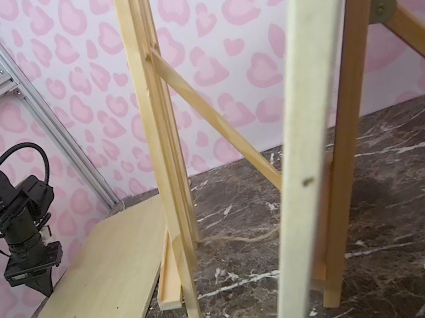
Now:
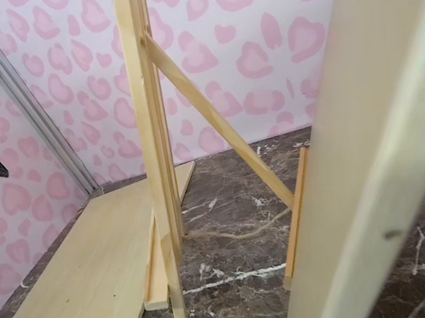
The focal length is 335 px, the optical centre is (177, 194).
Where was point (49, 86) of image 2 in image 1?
[70, 107]
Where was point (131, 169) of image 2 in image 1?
[150, 183]
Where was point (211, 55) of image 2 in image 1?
[221, 68]
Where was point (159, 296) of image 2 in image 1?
[172, 296]
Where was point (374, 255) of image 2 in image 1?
[299, 203]
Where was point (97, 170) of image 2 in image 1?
[118, 185]
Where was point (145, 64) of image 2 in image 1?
[151, 78]
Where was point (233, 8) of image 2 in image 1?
[240, 22]
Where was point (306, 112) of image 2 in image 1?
hidden
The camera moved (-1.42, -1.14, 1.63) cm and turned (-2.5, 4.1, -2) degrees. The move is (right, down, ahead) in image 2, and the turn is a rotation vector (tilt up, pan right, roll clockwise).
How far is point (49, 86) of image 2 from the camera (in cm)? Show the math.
In image 1: (70, 107)
Lens distortion: small, but non-square pixels can throw off triangulation
Estimated depth ≈ 80.6 cm
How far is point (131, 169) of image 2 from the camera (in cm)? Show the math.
In image 1: (150, 183)
Lens distortion: small
Without the rotation = (150, 183) rotated by (2.5, -4.1, 2) degrees = (126, 167)
Parallax in x = 126 − 131 = -5 px, too small to triangulate
Estimated depth ≈ 86.8 cm
